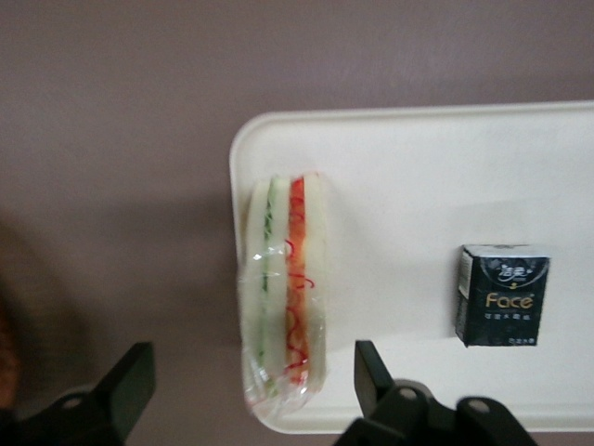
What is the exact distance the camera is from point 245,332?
0.21 metres

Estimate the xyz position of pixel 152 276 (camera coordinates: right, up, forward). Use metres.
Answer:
(-0.120, -0.040, 0.292)

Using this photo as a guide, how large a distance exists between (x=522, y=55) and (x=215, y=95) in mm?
212

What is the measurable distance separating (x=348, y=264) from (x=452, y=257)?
80 mm

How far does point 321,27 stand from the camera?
0.791 feet

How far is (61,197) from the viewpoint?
278 mm

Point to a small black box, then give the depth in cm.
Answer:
(501, 294), 25.5 cm

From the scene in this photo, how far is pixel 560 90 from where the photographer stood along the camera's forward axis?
24.5 cm

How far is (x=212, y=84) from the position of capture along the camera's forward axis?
25.3cm

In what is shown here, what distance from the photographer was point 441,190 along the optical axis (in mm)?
265

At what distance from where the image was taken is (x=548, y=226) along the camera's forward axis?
0.882 feet

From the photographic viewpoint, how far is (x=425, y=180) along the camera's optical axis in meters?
0.26

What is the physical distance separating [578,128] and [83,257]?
1.260 feet

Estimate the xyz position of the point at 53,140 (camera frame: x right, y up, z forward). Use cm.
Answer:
(-18.4, 6.5, 26.8)

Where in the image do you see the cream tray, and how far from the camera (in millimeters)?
[418, 177], 263 millimeters

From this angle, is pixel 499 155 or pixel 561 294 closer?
pixel 499 155

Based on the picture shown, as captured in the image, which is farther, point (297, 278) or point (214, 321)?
point (214, 321)

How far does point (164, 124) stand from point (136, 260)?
0.363 feet

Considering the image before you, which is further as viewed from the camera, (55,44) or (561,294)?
(561,294)

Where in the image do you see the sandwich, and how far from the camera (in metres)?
(283, 293), 0.208 metres
